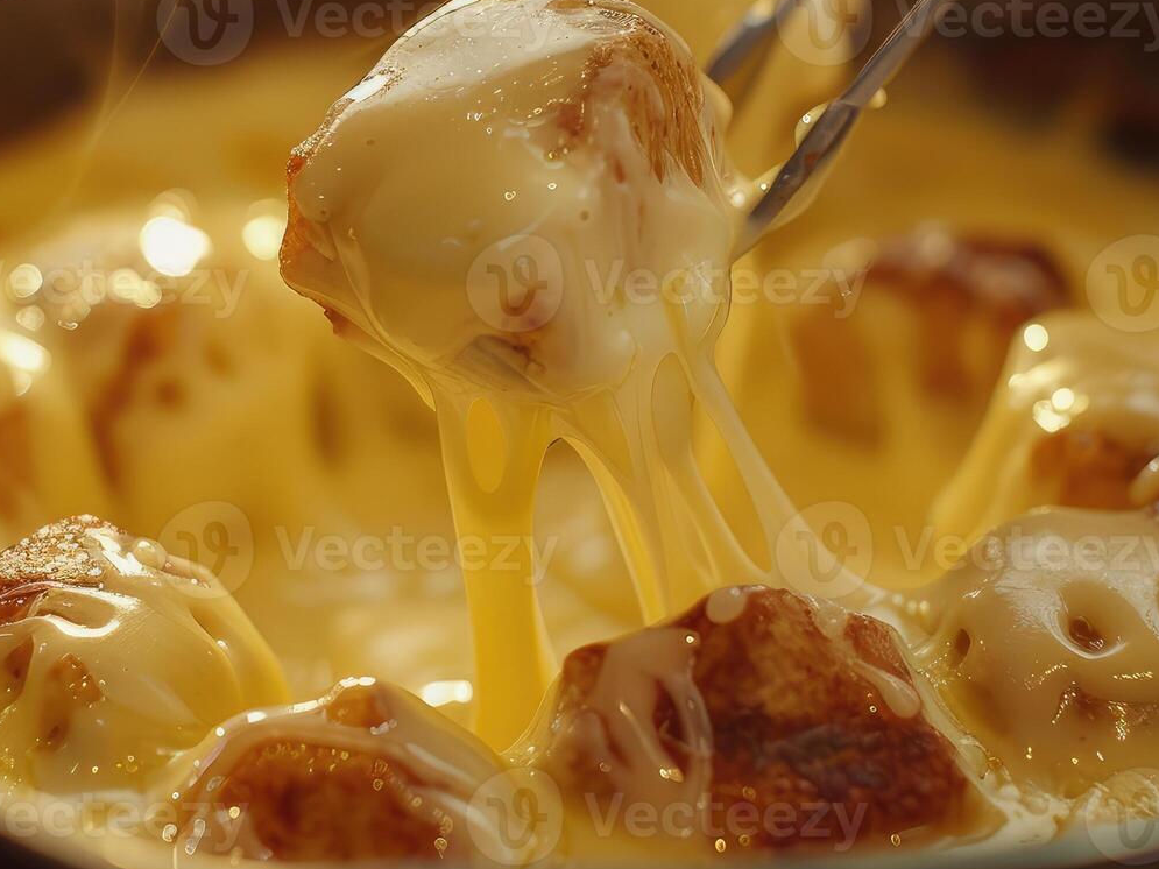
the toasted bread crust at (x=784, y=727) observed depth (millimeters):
217
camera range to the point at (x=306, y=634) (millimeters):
301
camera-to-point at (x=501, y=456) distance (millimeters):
247
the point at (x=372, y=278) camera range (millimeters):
229
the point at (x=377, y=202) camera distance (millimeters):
227
